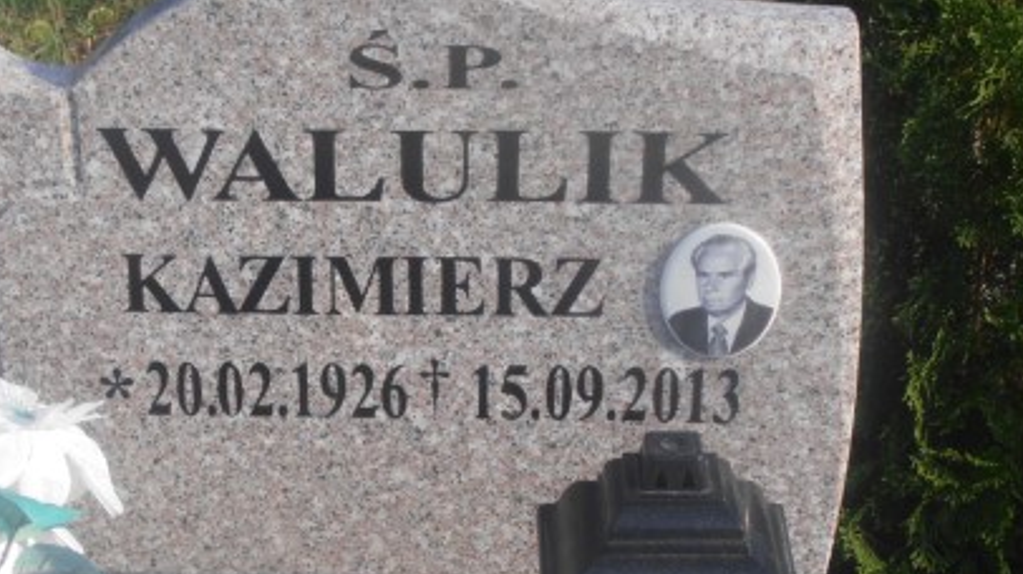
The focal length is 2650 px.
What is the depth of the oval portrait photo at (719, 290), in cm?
178.0
